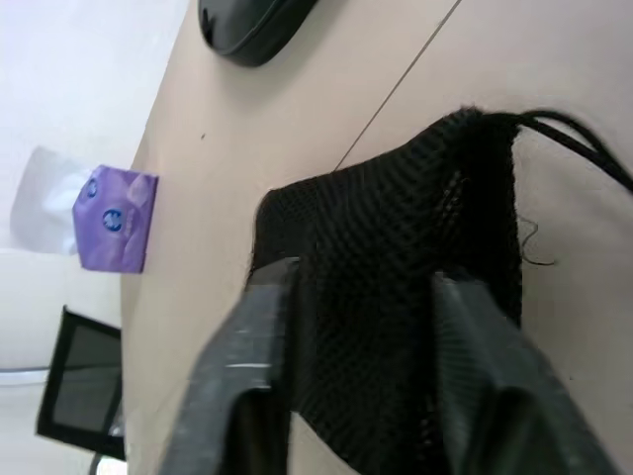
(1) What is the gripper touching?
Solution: The gripper's fingers are at a black mesh pouch and appear to be touching it.
(2) I need to know which of the small black cloth drawstring pouch @ (396,297) and the spot at (524,95) is farther from the camera. Tell me briefly.
Solution: Looks like the spot at (524,95).
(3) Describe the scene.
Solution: A tilted view shows a pale tabletop with a black mesh drawstring pouch between two blurry gripper fingers. A purple pack with white tissue sticking out stands near the table's edge, and part of a smooth black object shows at the top. A dark-framed, screen-like object is at the lower left against a pale background.
(4) distance camera the spot at (561,22)
Answer in a sentence.
Solution: The depth is 11.9cm.
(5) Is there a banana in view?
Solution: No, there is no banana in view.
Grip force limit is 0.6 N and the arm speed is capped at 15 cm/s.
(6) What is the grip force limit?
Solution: The grip force limit is 0.6 N.
